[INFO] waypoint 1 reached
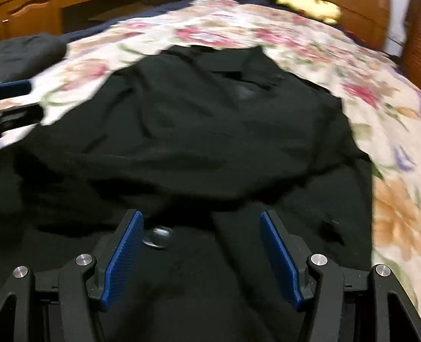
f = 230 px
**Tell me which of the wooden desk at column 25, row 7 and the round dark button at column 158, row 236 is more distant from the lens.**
the wooden desk

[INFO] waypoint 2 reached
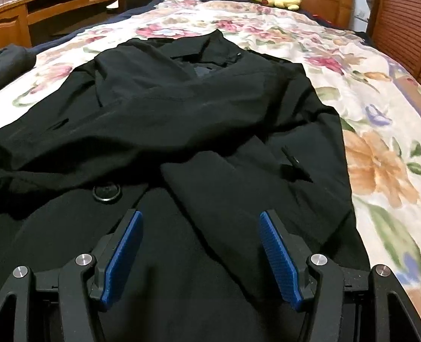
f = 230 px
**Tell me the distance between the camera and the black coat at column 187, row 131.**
~19.3 centimetres

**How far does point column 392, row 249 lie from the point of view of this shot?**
~15.4 centimetres

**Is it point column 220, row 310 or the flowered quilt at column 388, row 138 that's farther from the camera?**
the flowered quilt at column 388, row 138

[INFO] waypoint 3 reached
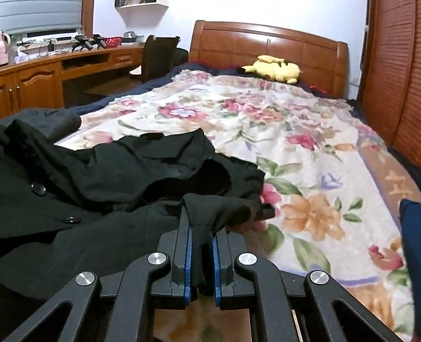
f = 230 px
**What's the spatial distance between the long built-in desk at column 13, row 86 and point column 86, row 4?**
~117.4 centimetres

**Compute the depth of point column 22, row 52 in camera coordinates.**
~111.2 centimetres

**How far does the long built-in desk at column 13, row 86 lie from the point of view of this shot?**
~87.9 centimetres

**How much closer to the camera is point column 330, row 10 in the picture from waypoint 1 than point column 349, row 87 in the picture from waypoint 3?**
46.7 centimetres

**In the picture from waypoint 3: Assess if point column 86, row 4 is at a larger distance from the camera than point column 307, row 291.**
yes

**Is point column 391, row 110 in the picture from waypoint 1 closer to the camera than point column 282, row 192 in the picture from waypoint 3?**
no

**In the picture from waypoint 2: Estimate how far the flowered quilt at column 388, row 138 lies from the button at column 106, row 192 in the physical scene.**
~38.2 centimetres

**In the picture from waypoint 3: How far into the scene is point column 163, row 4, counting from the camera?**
~172.0 centimetres

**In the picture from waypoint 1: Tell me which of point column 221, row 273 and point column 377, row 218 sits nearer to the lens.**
point column 221, row 273

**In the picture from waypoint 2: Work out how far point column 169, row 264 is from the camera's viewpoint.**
~13.9 centimetres

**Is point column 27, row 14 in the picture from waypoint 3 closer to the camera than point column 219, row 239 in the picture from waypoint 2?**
no

